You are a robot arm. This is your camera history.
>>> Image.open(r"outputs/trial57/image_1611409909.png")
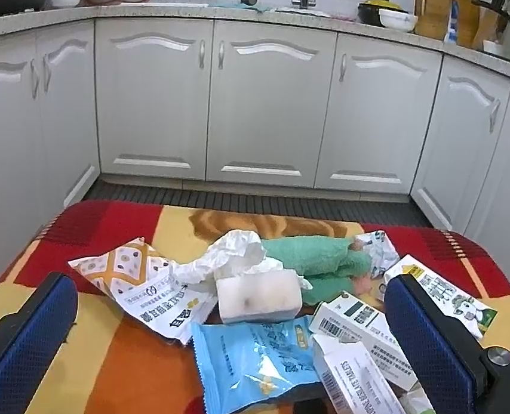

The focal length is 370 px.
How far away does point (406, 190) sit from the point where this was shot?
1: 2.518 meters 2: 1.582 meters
2: 1.582 meters
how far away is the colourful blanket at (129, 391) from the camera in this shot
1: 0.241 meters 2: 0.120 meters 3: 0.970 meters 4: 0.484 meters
1: 0.241 meters
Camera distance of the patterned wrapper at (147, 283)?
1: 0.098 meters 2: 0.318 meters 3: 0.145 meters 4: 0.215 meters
2: 0.318 meters
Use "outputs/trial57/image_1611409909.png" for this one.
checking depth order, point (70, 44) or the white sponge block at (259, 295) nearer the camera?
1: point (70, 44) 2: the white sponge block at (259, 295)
2: the white sponge block at (259, 295)
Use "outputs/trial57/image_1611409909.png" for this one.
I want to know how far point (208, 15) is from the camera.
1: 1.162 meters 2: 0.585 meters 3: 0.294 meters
1: 1.162 meters
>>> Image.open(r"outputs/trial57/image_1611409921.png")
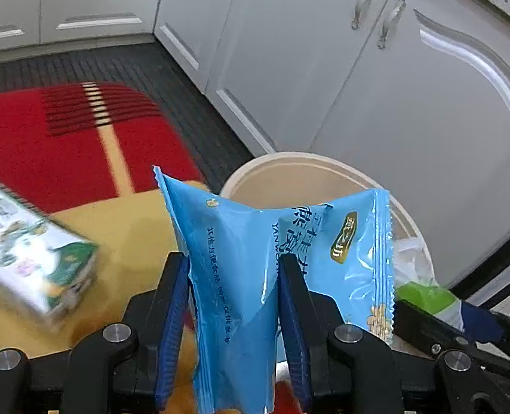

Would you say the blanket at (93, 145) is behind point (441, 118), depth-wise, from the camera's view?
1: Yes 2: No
2: No
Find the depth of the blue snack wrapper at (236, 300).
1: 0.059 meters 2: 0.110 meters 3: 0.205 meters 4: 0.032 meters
2: 0.110 meters
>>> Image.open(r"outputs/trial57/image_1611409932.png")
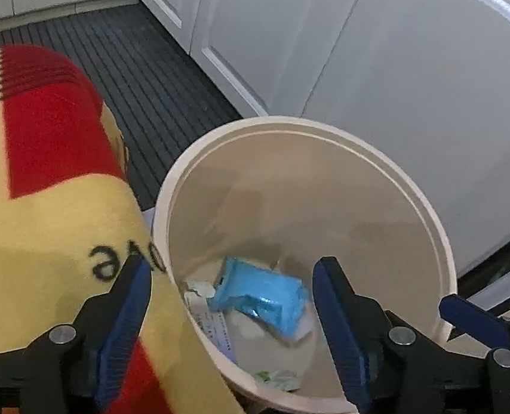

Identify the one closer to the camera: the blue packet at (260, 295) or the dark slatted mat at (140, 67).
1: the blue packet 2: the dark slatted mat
1: the blue packet
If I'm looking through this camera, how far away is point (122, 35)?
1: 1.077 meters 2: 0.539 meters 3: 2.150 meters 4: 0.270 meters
1: 1.077 meters
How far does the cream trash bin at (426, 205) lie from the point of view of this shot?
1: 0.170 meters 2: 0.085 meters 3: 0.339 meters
3: 0.339 meters
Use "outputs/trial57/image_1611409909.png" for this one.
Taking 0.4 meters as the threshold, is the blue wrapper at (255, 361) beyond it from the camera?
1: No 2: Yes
1: No
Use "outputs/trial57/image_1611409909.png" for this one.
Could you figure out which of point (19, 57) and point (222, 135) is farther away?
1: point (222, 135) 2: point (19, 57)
1: point (222, 135)
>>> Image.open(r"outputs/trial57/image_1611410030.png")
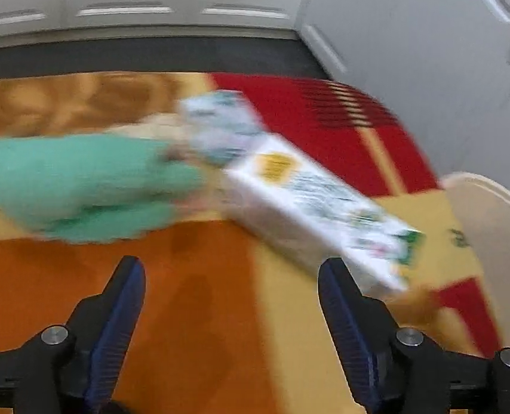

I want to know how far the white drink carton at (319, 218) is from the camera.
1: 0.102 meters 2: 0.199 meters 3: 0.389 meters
2: 0.199 meters
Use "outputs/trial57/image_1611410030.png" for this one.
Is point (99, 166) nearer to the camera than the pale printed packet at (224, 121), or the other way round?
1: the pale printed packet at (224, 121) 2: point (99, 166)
2: point (99, 166)
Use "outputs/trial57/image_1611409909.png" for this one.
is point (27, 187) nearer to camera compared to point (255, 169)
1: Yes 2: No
1: Yes
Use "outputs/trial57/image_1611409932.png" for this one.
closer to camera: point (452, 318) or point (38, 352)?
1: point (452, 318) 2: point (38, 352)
2: point (38, 352)
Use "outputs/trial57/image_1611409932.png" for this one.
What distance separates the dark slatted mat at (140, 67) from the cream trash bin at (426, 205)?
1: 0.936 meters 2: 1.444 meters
1: 0.936 meters
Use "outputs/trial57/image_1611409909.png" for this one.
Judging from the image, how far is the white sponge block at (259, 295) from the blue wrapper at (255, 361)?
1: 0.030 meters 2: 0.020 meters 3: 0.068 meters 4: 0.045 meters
4: 0.045 meters
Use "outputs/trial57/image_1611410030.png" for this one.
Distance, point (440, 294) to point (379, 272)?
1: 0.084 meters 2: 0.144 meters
1: 0.084 meters
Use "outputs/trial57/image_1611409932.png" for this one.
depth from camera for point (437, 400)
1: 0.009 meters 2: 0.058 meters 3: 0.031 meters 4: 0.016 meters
2: 0.058 meters
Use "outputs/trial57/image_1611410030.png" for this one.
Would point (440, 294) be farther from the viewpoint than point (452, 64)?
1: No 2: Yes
1: No
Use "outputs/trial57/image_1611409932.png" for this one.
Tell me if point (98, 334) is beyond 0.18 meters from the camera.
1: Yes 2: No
2: No
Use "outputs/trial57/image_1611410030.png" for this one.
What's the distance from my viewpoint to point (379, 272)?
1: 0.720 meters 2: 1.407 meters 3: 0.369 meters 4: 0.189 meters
4: 0.189 meters
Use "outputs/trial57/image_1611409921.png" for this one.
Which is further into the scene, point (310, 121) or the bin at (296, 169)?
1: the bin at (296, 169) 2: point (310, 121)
2: point (310, 121)
